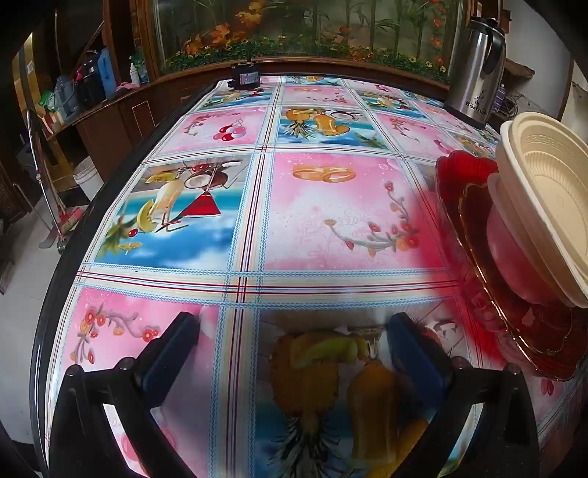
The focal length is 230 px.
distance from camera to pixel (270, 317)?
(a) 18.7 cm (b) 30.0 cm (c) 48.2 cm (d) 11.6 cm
(d)
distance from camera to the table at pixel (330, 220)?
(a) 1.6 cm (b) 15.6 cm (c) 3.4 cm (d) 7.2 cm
(b)
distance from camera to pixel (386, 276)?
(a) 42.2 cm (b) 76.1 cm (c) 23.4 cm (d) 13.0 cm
(d)
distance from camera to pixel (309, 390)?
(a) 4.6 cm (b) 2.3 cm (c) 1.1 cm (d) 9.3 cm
(d)
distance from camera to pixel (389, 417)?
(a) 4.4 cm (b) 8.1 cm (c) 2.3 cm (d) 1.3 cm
(b)
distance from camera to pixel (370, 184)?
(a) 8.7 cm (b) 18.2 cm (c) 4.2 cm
(b)
